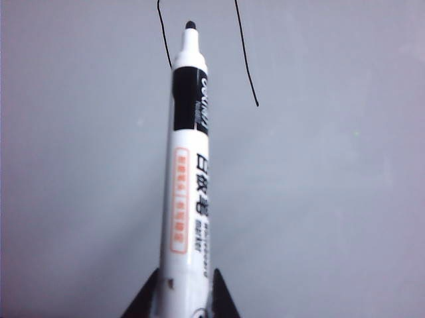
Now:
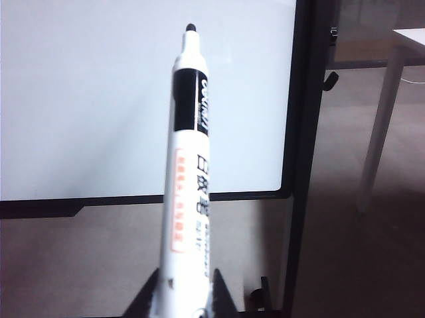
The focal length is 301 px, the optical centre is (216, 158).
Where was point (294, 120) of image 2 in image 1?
out of view
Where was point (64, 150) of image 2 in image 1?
out of view
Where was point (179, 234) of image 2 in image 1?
moved
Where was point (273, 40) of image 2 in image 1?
out of view
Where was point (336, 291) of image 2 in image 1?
out of view
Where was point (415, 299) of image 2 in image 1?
out of view
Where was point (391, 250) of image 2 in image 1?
out of view
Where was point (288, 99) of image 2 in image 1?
out of view
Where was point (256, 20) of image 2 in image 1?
out of view
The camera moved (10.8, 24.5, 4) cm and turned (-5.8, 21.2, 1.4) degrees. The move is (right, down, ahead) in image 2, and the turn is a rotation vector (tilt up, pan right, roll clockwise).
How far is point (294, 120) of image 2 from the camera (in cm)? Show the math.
Match in image 1: out of view, so can't triangulate
Estimated depth ≈ 39.8 cm
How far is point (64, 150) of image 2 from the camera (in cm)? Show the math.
Match in image 1: out of view, so can't triangulate
Estimated depth ≈ 42.8 cm
